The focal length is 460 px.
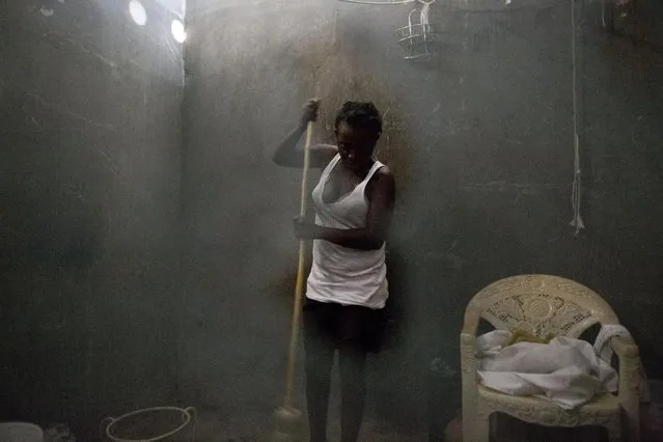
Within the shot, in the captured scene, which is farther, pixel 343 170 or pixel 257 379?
pixel 257 379

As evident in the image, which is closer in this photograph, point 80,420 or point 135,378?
point 80,420

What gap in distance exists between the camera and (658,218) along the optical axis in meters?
2.34

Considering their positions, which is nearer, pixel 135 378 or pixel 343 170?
pixel 343 170

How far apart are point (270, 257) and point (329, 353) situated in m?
0.92

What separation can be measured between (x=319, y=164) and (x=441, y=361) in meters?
1.23

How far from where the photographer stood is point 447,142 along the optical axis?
2.64 meters

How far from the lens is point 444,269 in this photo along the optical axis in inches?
104

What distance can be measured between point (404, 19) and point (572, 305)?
1.82 metres

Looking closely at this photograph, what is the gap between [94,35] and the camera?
2.32 m

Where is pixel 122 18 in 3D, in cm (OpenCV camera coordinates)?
(-114, -111, 252)

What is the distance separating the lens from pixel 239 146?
3.00 m

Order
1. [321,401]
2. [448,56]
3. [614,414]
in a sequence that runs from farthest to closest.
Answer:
[448,56] > [321,401] > [614,414]

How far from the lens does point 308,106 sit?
2.39m

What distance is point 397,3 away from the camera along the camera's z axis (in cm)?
270

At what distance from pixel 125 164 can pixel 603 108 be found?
102 inches

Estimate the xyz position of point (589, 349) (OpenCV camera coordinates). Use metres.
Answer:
(1.15, 0.57, 2.06)

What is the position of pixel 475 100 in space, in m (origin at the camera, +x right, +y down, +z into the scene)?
(0.81, -0.68, 2.59)

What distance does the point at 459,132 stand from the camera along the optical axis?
262 cm

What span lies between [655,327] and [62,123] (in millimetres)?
3064

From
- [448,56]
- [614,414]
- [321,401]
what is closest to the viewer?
[614,414]

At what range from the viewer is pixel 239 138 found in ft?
9.84

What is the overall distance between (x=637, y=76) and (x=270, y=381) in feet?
8.81
